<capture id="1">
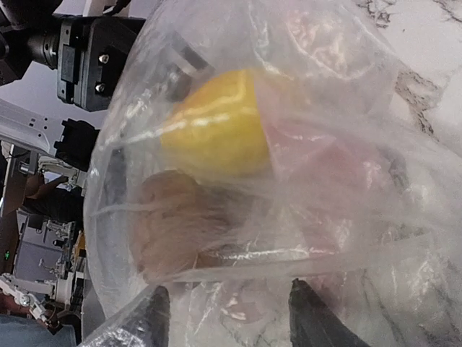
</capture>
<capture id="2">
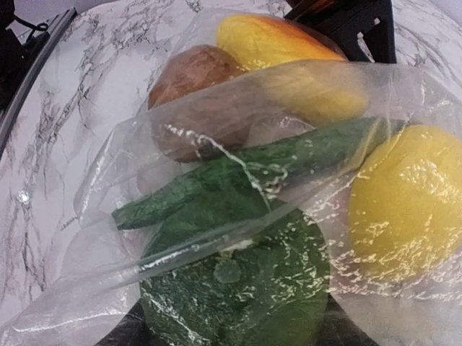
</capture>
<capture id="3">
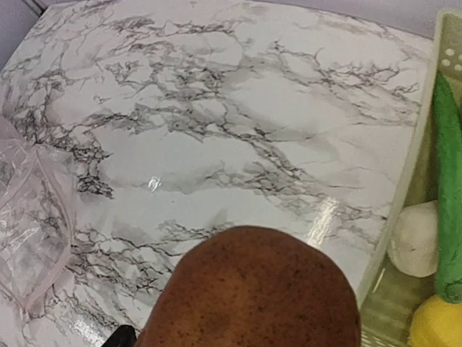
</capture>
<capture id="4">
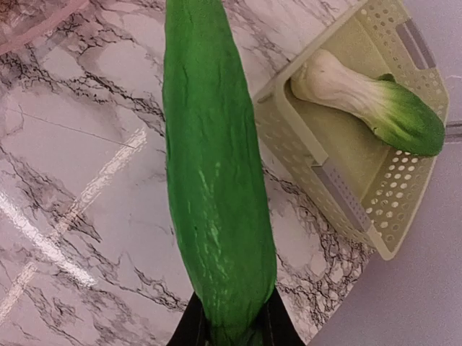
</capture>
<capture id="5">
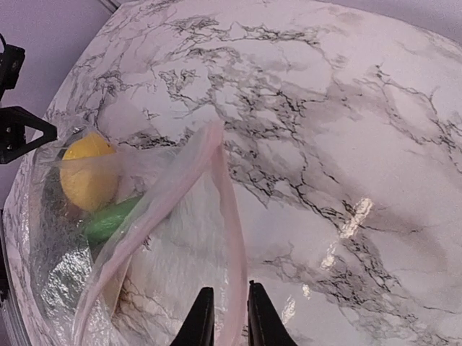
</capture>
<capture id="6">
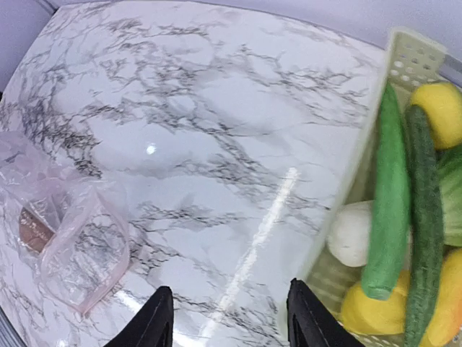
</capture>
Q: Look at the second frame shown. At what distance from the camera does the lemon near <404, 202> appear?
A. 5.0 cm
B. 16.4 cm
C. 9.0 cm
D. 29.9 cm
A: C. 9.0 cm
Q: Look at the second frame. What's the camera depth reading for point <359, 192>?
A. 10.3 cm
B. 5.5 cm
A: A. 10.3 cm
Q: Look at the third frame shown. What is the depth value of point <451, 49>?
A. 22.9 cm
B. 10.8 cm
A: A. 22.9 cm
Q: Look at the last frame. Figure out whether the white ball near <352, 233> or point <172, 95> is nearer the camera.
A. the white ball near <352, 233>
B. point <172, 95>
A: A. the white ball near <352, 233>
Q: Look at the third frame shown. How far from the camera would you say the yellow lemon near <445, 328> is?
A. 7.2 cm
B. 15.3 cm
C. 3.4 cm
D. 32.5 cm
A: B. 15.3 cm
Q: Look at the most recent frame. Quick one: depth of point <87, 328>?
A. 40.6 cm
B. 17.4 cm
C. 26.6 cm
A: C. 26.6 cm
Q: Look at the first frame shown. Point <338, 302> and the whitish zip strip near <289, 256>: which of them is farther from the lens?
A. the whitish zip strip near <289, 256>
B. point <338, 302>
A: A. the whitish zip strip near <289, 256>
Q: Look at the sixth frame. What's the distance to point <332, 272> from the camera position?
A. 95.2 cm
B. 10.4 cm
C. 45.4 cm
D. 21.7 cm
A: D. 21.7 cm
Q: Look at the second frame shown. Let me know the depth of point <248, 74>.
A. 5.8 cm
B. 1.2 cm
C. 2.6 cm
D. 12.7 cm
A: D. 12.7 cm
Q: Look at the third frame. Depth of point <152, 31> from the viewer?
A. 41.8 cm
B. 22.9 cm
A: A. 41.8 cm
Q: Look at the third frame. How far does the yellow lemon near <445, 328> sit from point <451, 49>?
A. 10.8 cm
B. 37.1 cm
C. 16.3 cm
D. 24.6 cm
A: D. 24.6 cm
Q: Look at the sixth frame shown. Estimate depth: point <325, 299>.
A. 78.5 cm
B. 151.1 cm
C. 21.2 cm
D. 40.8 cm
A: C. 21.2 cm
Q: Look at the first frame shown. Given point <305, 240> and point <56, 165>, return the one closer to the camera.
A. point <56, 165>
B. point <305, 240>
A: B. point <305, 240>
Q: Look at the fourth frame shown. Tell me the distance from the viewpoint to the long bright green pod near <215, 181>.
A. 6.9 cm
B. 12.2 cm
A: A. 6.9 cm
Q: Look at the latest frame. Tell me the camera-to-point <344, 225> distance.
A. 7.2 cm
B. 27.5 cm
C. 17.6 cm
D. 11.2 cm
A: C. 17.6 cm
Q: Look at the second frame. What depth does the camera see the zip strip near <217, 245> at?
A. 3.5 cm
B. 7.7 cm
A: B. 7.7 cm
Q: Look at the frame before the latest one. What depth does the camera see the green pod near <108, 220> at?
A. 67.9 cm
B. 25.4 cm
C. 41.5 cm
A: B. 25.4 cm
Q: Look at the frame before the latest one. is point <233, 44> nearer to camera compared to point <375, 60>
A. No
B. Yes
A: A. No
